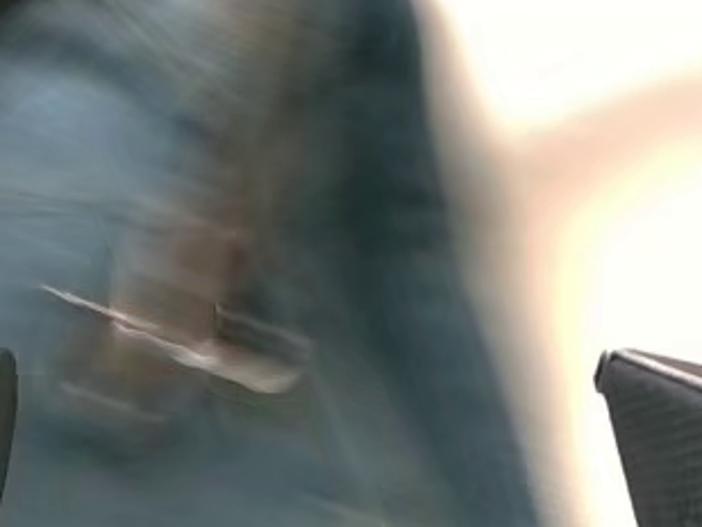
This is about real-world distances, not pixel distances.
Q: What's the distance between point (432, 414) and point (369, 85)?
A: It comes to 12.9 cm.
Q: How far away does point (360, 46) sit from the point where this was shot?
A: Estimated at 30.5 cm.
Q: Estimate how far from the lens point (432, 414) is.
A: 20.2 cm or so.
Q: Give the depth of point (414, 446) relative to the camera.
A: 19.7 cm.
Q: Tell me whether point (469, 62) is closer to the camera than point (382, 425). Yes or no?
A: No
Q: How far into the scene is point (637, 498), counting from the camera?
A: It's about 9.7 cm away.
Q: depth from camera for point (369, 85)
A: 29.3 cm.
